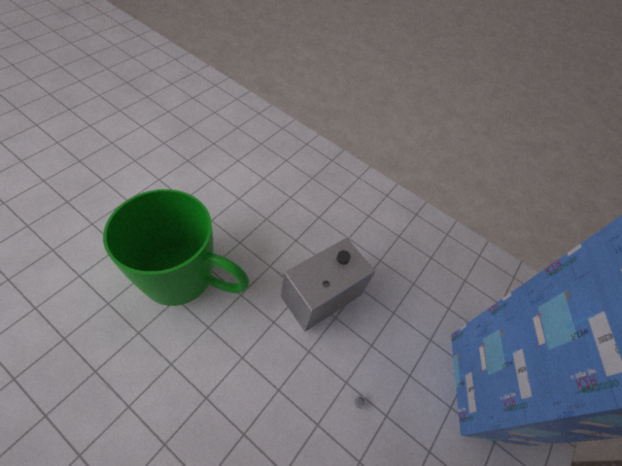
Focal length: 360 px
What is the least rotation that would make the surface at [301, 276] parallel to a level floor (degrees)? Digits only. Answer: 0
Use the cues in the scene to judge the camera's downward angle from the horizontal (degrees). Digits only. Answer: 56
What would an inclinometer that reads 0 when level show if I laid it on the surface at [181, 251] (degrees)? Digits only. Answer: 1
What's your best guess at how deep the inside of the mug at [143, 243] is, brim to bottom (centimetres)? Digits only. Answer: 8.5
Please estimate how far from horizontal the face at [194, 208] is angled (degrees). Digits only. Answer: 87
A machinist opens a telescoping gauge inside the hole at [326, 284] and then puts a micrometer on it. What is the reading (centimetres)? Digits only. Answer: 0.8
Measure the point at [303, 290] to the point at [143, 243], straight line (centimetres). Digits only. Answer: 17.3
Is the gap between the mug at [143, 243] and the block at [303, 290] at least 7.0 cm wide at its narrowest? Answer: No.
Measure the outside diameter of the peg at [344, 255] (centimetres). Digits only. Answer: 1.3
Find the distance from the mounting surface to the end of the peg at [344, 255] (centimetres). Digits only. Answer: 0.6
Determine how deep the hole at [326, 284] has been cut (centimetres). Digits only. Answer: 0.5
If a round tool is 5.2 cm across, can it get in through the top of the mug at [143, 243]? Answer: Yes.
